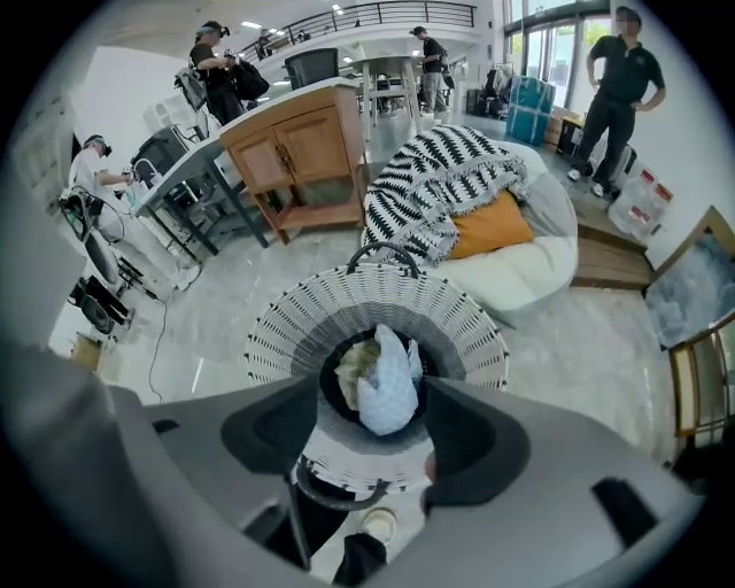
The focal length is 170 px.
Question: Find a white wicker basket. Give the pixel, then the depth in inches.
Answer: (459, 334), 13.6 inches

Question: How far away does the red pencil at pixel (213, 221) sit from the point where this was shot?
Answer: can't see any red pencil

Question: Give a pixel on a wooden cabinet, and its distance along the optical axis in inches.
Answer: (293, 151), 23.1 inches

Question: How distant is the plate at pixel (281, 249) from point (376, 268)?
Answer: not in view

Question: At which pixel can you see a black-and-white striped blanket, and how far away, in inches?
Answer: (442, 185), 21.3 inches

